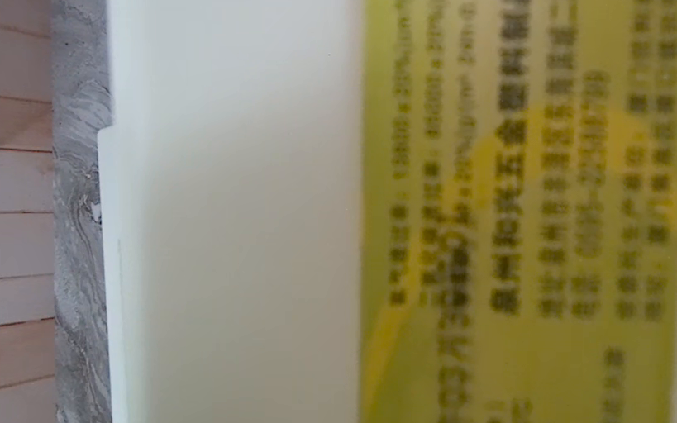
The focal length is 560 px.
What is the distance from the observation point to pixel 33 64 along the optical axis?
686mm

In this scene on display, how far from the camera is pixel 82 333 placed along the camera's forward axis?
0.652m

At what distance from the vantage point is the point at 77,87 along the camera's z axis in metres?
0.647

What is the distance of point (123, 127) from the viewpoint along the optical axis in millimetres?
57
